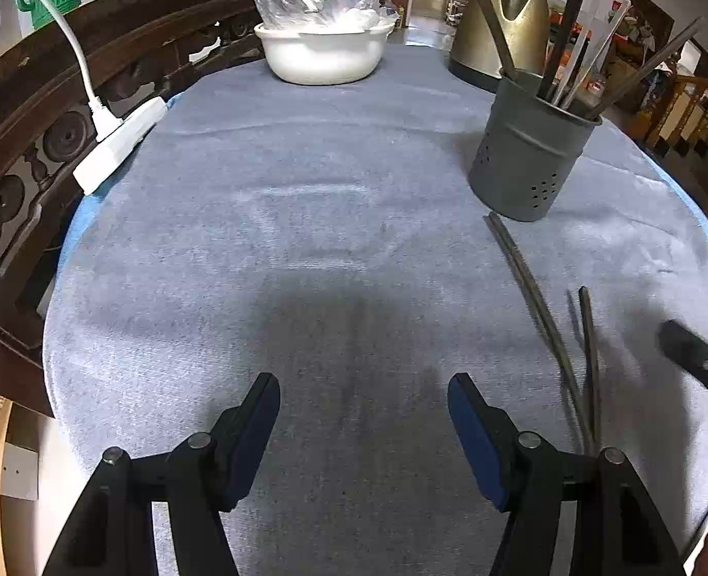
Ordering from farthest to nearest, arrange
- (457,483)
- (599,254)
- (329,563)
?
(599,254)
(457,483)
(329,563)

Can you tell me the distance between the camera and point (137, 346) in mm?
149

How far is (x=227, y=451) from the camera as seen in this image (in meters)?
0.069

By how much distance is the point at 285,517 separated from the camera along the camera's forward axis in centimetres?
11.1

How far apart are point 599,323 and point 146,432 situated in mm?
286

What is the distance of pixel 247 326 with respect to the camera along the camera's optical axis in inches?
6.31

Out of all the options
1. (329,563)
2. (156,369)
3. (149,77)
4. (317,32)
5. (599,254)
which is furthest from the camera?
(149,77)

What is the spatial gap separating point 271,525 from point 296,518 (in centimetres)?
1.3

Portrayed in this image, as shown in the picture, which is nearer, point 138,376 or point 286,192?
point 138,376

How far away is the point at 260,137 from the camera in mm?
259

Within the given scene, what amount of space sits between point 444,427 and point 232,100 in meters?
0.387

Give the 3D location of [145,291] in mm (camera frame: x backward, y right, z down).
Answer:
(-168, -133, 1)

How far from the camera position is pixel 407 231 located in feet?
0.657

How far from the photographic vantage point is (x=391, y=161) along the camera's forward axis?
0.242m

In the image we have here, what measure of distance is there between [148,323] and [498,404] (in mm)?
201

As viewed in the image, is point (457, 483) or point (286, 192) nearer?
point (457, 483)

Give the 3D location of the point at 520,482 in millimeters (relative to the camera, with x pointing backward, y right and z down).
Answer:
(-59, 42, 48)

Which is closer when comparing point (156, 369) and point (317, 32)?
point (156, 369)

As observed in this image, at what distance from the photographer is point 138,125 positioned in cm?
24.2

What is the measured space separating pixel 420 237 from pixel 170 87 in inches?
16.90

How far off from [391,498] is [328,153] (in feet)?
0.805

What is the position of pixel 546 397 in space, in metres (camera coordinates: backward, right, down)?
(-0.142, 0.106, 0.060)

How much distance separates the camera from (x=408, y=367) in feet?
0.499
